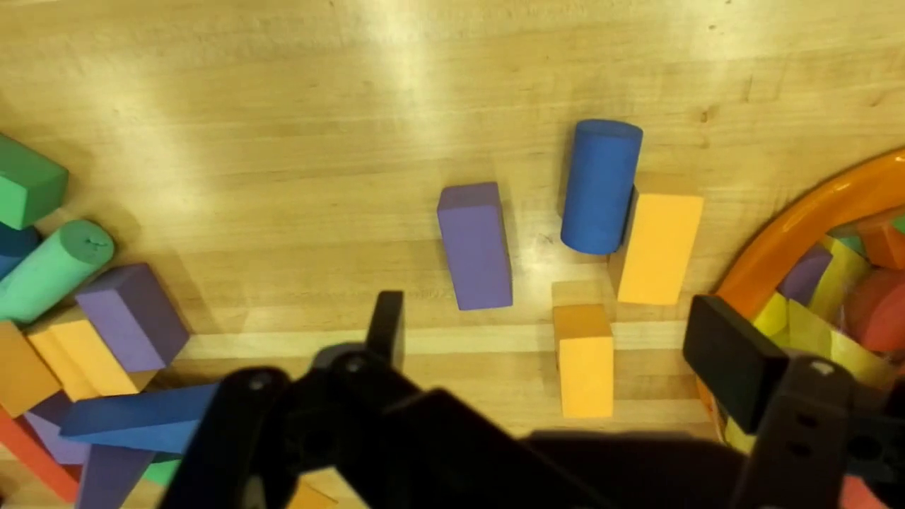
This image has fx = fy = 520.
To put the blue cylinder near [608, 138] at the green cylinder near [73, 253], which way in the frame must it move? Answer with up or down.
Down
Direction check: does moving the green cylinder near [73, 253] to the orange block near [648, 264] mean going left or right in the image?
Right
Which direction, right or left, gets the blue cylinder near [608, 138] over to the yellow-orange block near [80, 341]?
Left
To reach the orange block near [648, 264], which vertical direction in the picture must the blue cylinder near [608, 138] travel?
Down
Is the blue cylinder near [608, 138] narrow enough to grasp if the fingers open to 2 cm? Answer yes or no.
No
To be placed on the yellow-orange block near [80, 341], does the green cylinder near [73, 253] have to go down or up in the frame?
Down
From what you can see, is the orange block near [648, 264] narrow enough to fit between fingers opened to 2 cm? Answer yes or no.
No
